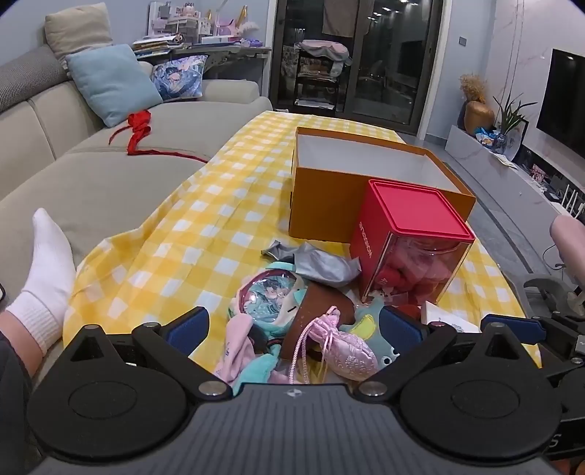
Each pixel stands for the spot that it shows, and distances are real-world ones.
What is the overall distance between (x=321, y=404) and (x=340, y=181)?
32.8 centimetres

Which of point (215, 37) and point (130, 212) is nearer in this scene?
point (130, 212)

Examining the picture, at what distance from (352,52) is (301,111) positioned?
2.736 feet

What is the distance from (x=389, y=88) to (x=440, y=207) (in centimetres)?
283.0

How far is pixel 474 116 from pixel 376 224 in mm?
2486

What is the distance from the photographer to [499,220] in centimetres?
140.6

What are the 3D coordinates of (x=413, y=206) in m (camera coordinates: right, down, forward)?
(0.147, -0.047, 0.312)

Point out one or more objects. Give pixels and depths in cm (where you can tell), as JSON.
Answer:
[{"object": "yellow checked cloth", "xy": [191, 227], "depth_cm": 41.6}, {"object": "red lid", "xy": [418, 209], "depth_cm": 30.8}, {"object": "open orange box", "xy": [365, 172]}, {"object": "round picture pouch", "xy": [266, 298], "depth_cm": 30.0}, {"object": "sofa", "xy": [91, 175], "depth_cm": 52.3}, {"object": "pink drawstring pouch", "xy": [346, 353], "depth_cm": 21.2}]

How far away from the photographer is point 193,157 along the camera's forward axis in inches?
26.75

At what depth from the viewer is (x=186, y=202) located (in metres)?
0.47

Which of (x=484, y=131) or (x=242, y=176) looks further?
(x=484, y=131)

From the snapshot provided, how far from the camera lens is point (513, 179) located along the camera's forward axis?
4.646 ft

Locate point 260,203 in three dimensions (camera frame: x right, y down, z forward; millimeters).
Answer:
(-61, -74, 487)

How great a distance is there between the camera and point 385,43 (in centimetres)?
214.8

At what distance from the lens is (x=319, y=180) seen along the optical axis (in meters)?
0.36

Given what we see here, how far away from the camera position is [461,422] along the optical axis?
1.63 inches

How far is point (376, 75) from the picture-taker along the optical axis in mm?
2394

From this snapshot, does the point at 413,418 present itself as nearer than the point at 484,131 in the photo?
Yes
